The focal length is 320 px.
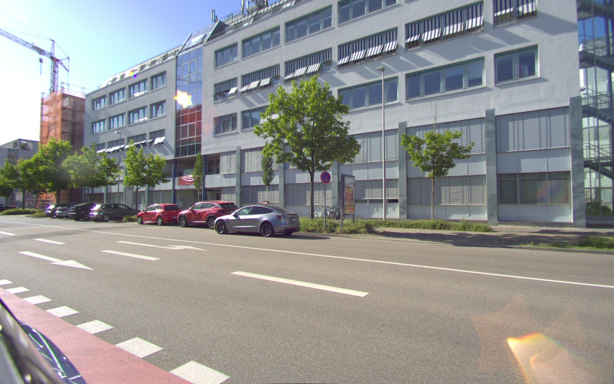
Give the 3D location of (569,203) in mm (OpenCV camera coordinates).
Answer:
(14725, 644, 17566)

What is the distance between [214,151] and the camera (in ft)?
110

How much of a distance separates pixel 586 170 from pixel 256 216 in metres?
17.5

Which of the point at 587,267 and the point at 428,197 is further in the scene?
the point at 428,197

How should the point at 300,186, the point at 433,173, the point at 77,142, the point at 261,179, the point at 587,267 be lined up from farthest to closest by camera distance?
the point at 77,142 → the point at 261,179 → the point at 300,186 → the point at 433,173 → the point at 587,267

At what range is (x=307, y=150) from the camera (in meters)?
17.8

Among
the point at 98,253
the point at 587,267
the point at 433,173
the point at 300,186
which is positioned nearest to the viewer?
the point at 587,267

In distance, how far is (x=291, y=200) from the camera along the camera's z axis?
1103 inches

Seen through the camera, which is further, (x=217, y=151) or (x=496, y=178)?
(x=217, y=151)

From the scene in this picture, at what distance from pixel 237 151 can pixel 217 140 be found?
3.14m

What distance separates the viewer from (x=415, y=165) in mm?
18463

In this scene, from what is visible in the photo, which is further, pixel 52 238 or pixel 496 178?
pixel 496 178

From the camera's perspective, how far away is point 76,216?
1077 inches

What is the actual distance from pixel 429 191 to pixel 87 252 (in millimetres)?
19317

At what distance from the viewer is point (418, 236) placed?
48.1 feet

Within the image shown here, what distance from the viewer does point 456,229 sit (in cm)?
1678

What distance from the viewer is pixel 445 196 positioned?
2105 cm

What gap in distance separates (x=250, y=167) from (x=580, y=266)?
2613 centimetres

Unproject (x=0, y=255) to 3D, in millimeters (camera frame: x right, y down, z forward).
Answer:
(-9004, 1885, 9529)

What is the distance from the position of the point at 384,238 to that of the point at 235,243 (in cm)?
660

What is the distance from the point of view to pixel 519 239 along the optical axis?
13.3 m

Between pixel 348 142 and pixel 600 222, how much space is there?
17.0m

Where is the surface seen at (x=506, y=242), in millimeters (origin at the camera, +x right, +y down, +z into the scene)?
(7886, 1937, 12325)
